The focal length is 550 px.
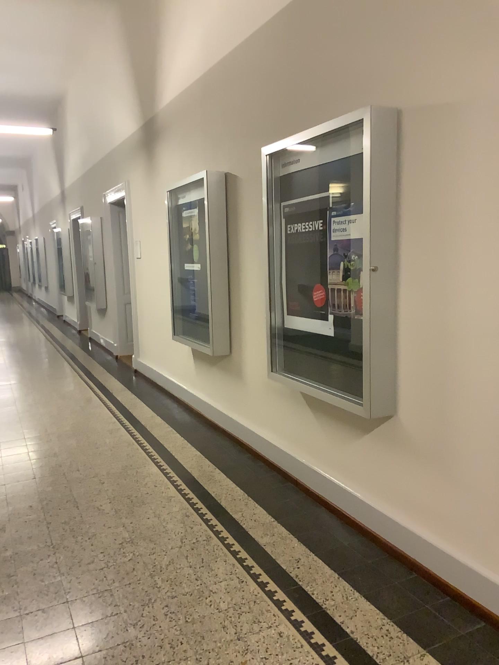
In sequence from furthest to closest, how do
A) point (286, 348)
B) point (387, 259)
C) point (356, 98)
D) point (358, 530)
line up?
point (286, 348) > point (358, 530) > point (356, 98) > point (387, 259)

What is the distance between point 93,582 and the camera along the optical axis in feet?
8.69

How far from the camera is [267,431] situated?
4.03 metres

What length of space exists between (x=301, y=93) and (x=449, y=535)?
8.28 feet

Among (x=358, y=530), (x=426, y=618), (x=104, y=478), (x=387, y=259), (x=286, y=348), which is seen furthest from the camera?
(x=104, y=478)

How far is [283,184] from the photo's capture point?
3.43 meters

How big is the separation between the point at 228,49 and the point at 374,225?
2.37m

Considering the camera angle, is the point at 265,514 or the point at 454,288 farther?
the point at 265,514

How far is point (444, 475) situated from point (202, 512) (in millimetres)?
1526

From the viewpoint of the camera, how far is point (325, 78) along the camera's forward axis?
306 centimetres

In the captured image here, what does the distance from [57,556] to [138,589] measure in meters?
0.58

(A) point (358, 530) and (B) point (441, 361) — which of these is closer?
(B) point (441, 361)

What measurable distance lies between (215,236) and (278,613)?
2952 millimetres

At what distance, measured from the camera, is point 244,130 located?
403 centimetres

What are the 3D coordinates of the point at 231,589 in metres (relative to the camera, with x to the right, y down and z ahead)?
(-0.08, 1.22, 2.55)

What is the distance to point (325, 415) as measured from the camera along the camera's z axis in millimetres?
3381

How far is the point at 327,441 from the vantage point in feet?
11.0

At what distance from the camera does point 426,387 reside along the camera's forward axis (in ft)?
8.44

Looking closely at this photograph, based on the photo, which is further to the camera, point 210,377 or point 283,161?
point 210,377

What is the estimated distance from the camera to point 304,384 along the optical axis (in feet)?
11.3

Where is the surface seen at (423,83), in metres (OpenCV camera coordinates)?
(0.76, -1.06, 2.41)

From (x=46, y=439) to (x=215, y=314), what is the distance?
180cm

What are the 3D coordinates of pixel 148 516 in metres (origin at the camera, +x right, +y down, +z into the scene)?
(-0.60, 1.14, 3.30)
